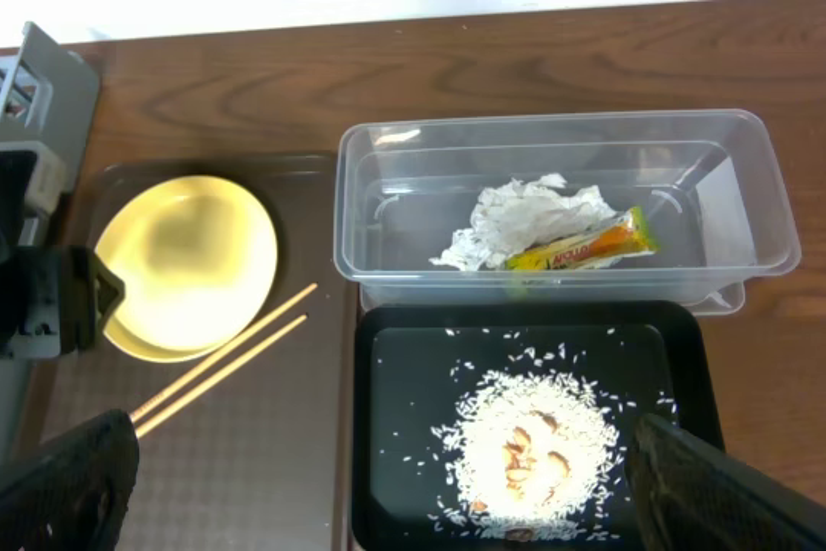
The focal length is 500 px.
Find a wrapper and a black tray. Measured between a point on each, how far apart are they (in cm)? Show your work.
Wrapper: at (578, 242), depth ≈ 42.8 cm
Black tray: at (396, 368), depth ≈ 43.0 cm
Gap in the image plane ≈ 19.1 cm
Depth gap = 43.0 - 42.8 = 0.2 cm
Total distance = √(gap in the image plane² + depth gap²) = √(19.1² + 0.2²) = 19.1 cm
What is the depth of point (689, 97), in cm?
49.2
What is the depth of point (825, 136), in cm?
46.2
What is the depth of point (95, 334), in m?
0.310
